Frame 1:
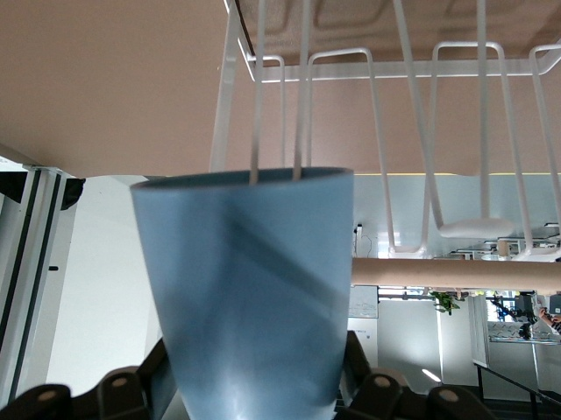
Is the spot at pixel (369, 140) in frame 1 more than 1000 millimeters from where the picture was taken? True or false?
false

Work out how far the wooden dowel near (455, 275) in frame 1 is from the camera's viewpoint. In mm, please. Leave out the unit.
155

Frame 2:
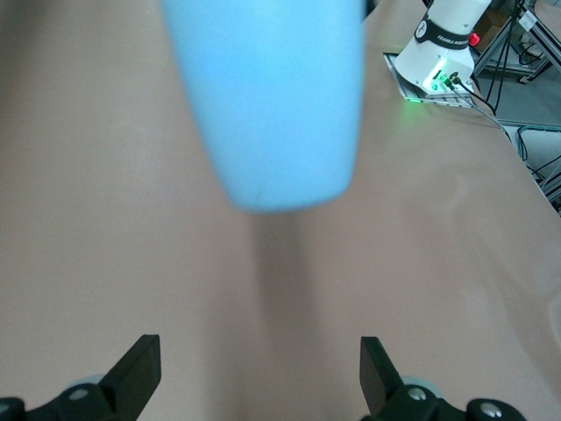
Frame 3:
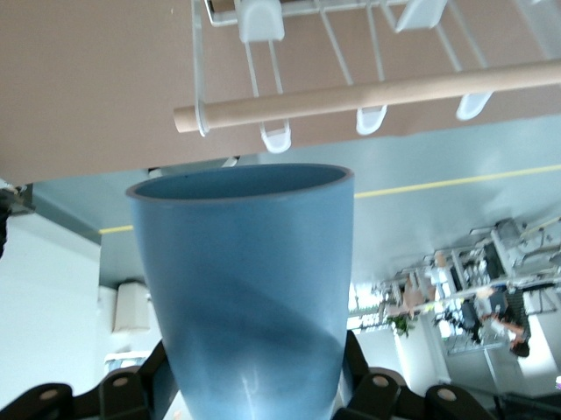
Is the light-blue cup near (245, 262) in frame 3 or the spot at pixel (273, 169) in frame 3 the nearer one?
light-blue cup near (245, 262) in frame 3

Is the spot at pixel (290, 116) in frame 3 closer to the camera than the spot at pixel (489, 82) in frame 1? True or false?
true

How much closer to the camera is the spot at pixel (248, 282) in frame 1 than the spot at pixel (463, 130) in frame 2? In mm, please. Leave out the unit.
743

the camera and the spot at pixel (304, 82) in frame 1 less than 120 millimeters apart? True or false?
false

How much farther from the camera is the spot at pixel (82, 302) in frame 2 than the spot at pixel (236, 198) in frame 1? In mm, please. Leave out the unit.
351

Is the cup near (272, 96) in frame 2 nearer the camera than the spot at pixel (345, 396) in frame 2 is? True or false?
true

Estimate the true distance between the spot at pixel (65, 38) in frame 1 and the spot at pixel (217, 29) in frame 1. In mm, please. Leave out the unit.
116

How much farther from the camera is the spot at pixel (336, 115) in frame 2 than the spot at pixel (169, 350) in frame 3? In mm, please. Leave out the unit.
38

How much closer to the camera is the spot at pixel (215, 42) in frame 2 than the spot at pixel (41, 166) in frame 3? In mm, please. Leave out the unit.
352

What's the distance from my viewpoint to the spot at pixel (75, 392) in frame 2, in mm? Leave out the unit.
104

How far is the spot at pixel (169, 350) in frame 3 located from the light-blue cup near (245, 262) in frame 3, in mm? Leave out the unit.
47

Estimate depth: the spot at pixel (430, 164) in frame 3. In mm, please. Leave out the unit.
2019

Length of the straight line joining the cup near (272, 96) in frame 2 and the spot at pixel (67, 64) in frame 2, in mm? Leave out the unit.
704

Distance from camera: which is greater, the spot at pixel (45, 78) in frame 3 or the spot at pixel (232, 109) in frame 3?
spot at pixel (45, 78) in frame 3

